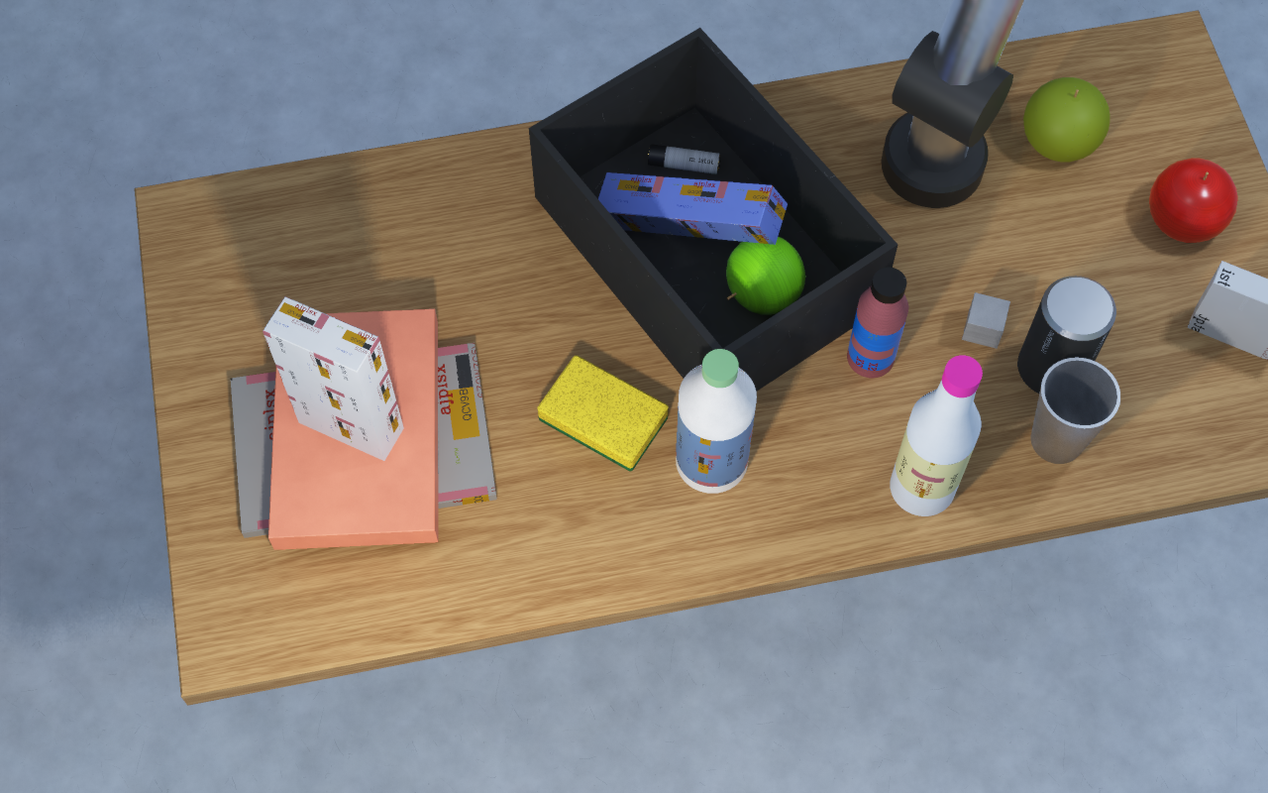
The direct distance between the battery near (684, 159) and the bottle near (879, 324) works out to 1.0 feet.
The z-distance from the camera to the sponge near (602, 412) is 5.4 feet.
The range from the camera to the bottle near (879, 324) is 5.3 feet.
Looking through the camera, the cup near (1076, 403) is about 5.4 feet away.
From the viewpoint of this photo, point (704, 304) is 5.7 feet away.
Seen from the camera, point (857, 352) lies at a depth of 5.5 feet.
